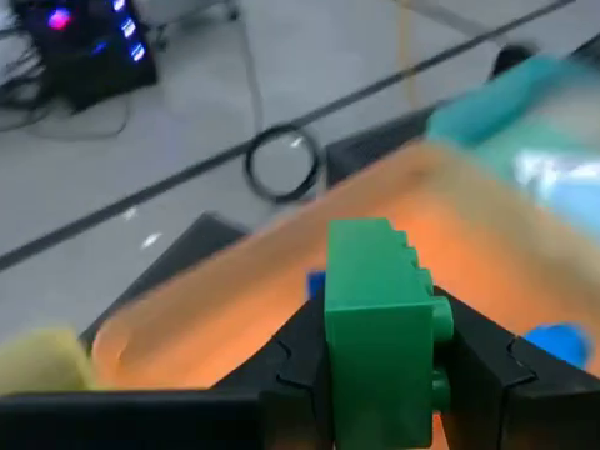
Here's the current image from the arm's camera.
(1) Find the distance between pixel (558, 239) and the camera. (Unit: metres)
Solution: 0.240 m
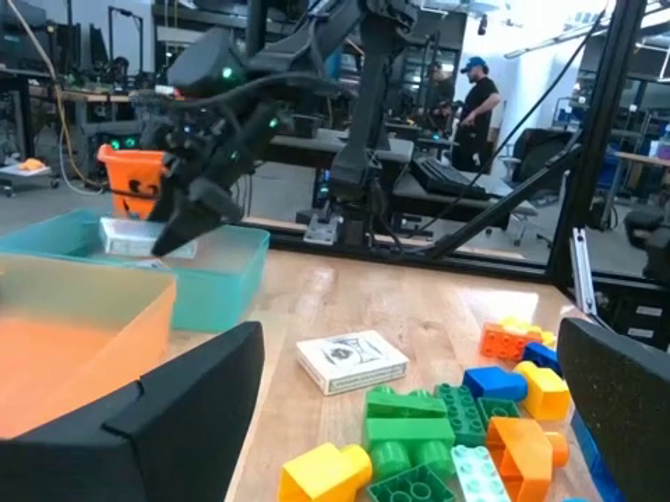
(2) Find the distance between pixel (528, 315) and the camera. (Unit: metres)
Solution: 0.615 m
